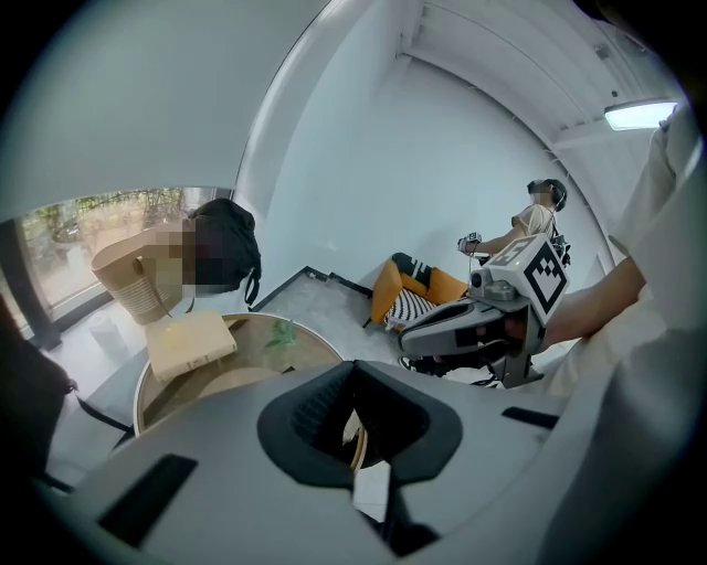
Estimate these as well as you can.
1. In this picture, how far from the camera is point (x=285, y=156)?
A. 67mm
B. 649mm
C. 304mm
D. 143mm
B
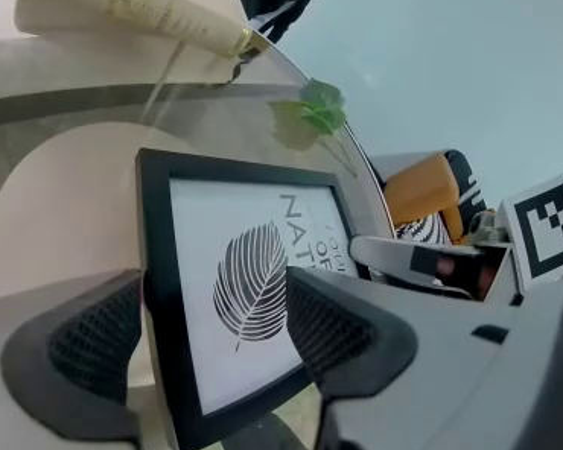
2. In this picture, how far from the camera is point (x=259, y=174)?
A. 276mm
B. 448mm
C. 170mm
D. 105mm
C
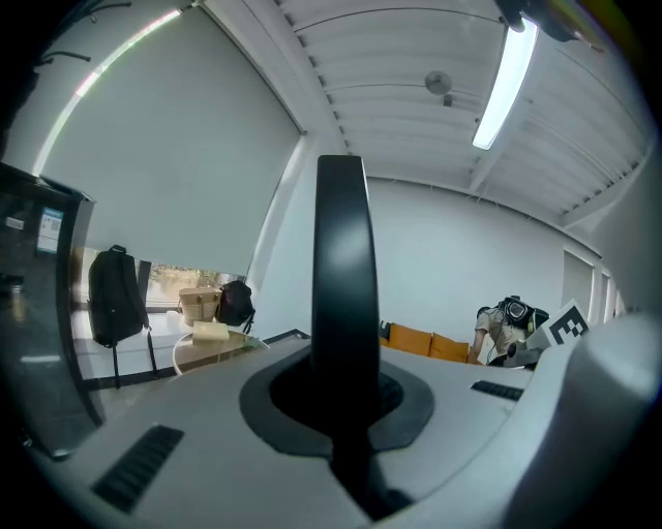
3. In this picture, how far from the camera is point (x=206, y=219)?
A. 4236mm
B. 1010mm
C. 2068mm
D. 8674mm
B
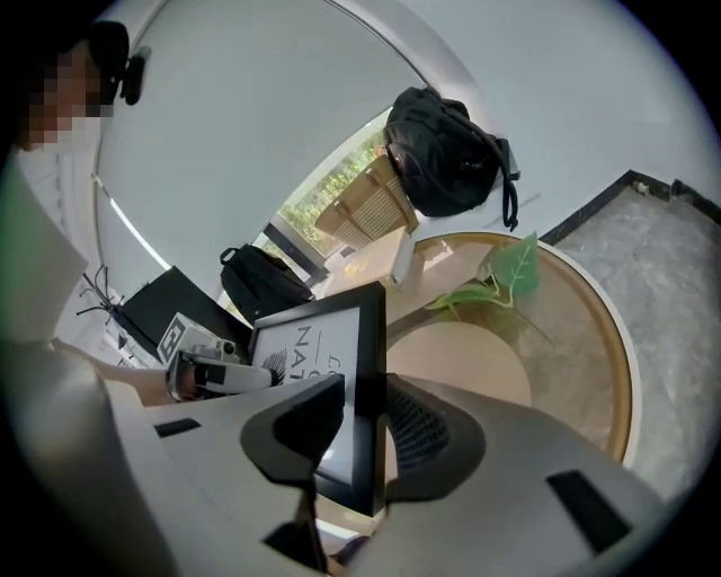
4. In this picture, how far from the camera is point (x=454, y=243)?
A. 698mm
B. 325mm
B
